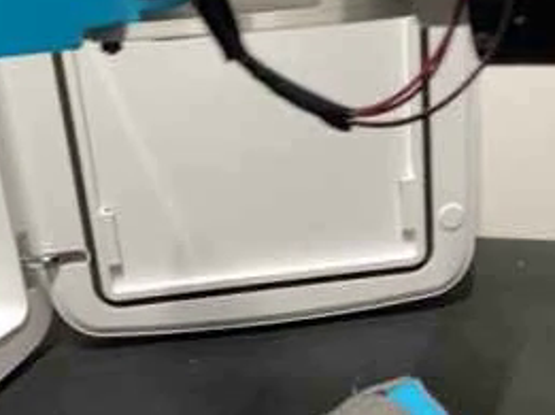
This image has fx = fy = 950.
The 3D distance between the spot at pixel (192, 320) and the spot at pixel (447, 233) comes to 16.9 cm.
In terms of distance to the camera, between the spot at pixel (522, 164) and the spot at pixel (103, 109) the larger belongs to the spot at pixel (522, 164).
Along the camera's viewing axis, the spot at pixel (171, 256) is 59.2 cm out.
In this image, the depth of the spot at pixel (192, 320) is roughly 58.8 cm.
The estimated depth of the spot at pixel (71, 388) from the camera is 53.9 cm.
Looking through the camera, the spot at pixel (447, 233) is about 59.8 cm away.
